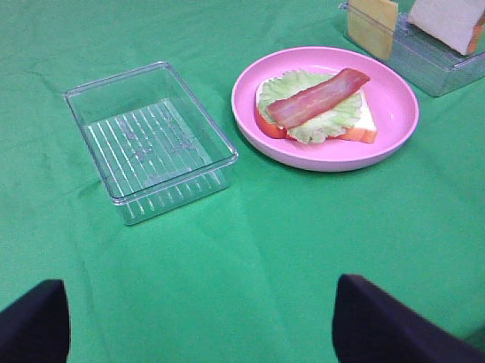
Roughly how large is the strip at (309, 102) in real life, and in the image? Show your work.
Real span ~ 12.3 cm
Opposite edges: (275, 119), (366, 75)
Span in pixels = sqrt((366 - 275)**2 + (119 - 75)**2) = 101 px
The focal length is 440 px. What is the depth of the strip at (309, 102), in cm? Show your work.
Distance = focal length * real span / span in pixels = 440 * 12.3 / 101 = 53.6 cm
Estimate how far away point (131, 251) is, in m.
0.424
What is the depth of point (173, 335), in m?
0.368
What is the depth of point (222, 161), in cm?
42.7
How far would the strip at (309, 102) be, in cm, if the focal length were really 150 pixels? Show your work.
Distance = focal length * real span / span in pixels = 150 * 12.3 / 101 = 18.3 cm
